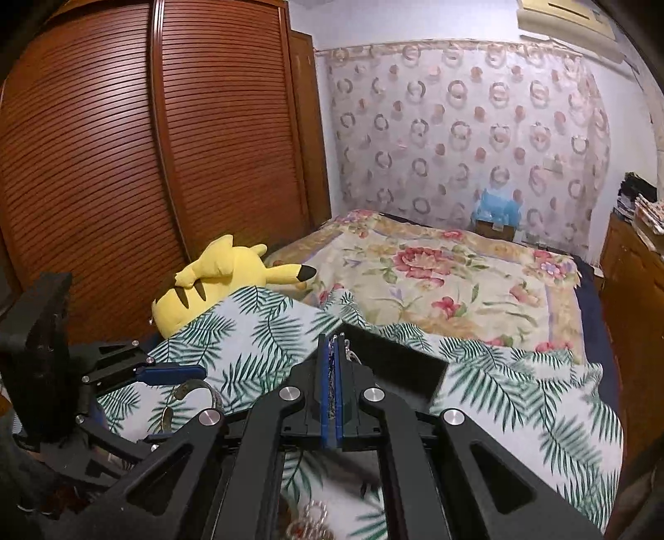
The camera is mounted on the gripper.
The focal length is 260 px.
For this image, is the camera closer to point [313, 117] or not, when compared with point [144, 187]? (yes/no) no
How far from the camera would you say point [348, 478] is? 18.5 centimeters
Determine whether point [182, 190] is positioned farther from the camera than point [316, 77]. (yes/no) no
